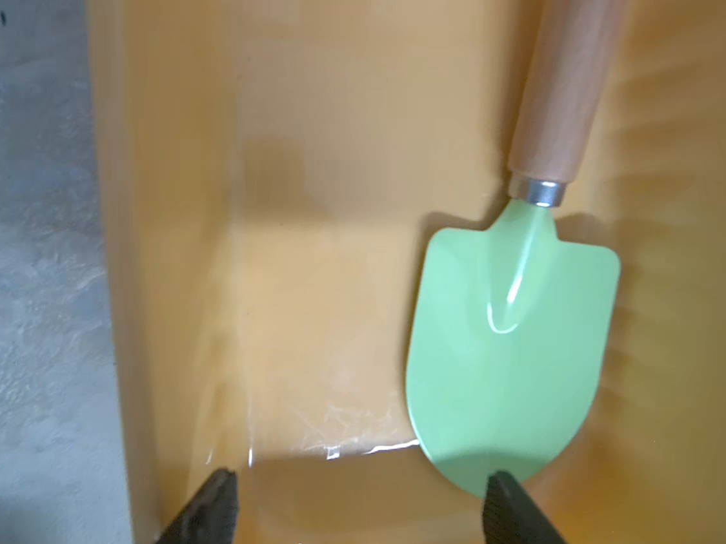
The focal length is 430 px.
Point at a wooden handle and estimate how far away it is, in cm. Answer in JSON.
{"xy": [586, 4], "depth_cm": 12.4}
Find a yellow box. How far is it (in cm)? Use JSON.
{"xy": [315, 9], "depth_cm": 12.8}
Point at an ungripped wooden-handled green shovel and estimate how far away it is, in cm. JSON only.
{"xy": [517, 291], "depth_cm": 15.1}
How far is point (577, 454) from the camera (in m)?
0.171
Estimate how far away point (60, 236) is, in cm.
13.1
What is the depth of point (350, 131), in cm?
13.5
